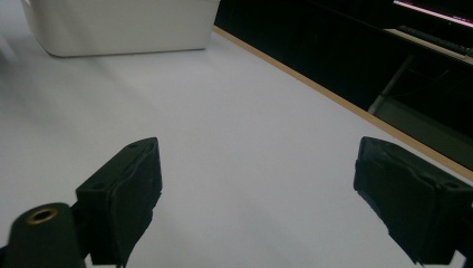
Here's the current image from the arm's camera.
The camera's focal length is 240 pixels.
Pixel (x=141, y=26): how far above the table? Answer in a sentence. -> Pixel (x=141, y=26) is 1.8 inches above the table.
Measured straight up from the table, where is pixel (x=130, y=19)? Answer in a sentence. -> Measured up from the table, pixel (x=130, y=19) is at 2.2 inches.
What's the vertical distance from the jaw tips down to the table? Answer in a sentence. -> The tool tip's height over the table is 3.9 inches.
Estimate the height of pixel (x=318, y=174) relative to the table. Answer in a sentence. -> Measured up from the table, pixel (x=318, y=174) is at 0.0 inches.
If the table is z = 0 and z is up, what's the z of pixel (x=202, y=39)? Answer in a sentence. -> Relative to the table, the height of pixel (x=202, y=39) is 0.9 inches.
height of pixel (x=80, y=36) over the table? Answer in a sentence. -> Relative to the table, the height of pixel (x=80, y=36) is 1.3 inches.
